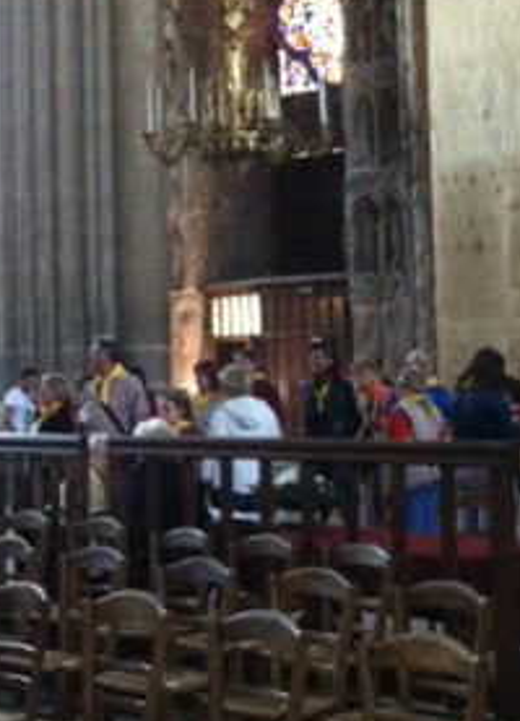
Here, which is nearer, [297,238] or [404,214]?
[404,214]

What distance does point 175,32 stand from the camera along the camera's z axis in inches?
1132

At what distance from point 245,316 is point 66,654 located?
23327 mm

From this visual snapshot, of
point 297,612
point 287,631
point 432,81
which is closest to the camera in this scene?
point 287,631

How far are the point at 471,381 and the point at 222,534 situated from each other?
227 cm

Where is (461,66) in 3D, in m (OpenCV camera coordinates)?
(1.96, -2.86, 16.20)

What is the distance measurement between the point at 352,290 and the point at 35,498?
1745cm

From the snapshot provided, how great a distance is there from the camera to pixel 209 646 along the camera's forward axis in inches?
199

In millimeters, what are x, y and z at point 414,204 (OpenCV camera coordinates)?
(2166, -2193, 23456)

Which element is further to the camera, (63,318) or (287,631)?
(63,318)

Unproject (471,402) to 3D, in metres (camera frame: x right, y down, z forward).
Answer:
(1.12, 0.22, 8.96)

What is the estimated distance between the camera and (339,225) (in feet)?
100

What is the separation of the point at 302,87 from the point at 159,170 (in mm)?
15531

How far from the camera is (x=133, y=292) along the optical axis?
1530 cm

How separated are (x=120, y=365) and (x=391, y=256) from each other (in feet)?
50.4

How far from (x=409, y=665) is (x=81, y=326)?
10827 millimetres

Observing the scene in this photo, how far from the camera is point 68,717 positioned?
617 centimetres

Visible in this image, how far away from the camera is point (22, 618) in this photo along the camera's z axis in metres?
6.12

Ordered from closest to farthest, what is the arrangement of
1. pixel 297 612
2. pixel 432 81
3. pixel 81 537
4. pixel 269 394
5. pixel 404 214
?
1. pixel 297 612
2. pixel 81 537
3. pixel 269 394
4. pixel 432 81
5. pixel 404 214

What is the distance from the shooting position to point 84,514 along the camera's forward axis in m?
8.09

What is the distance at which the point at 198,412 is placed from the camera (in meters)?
10.3

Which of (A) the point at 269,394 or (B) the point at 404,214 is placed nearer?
(A) the point at 269,394

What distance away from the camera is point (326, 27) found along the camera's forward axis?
30.2m
